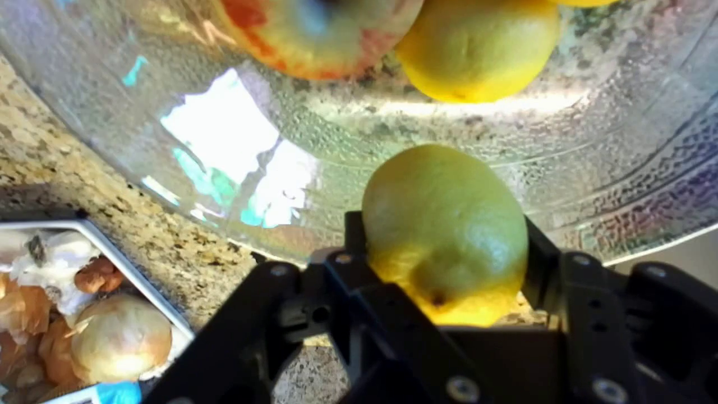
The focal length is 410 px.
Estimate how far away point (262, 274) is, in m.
0.113
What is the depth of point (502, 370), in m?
0.084
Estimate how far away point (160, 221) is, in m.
0.376
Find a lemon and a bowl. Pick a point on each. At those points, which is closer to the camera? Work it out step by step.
Lemon: pixel (445, 222), depth ≈ 12.5 cm
Bowl: pixel (255, 145), depth ≈ 22.9 cm
Depths: 12.5 < 22.9
Answer: lemon
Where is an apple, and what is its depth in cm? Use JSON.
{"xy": [317, 40], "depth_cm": 14.7}
